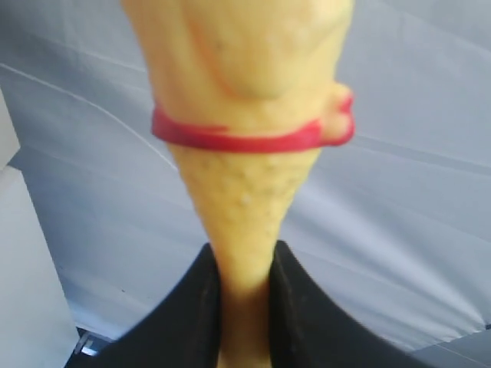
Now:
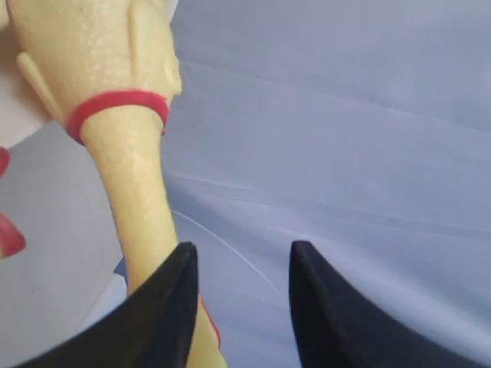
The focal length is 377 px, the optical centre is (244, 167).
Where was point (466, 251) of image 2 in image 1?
[402, 172]
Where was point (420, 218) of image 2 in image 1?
[365, 135]
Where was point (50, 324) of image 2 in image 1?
out of view
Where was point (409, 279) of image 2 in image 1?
[339, 197]
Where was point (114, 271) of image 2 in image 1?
[9, 165]
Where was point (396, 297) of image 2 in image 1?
[322, 213]
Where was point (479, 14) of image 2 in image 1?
out of view
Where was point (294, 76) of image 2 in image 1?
out of view
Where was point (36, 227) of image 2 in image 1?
out of view
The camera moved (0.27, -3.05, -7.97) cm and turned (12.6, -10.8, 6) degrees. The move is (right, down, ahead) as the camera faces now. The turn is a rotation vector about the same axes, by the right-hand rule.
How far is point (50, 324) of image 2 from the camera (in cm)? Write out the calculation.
Match in image 1: out of view, so can't triangulate
Depth by eye: about 53.9 cm
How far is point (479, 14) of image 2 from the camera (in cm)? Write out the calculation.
Match in image 1: out of view, so can't triangulate
Depth by eye: about 37.8 cm
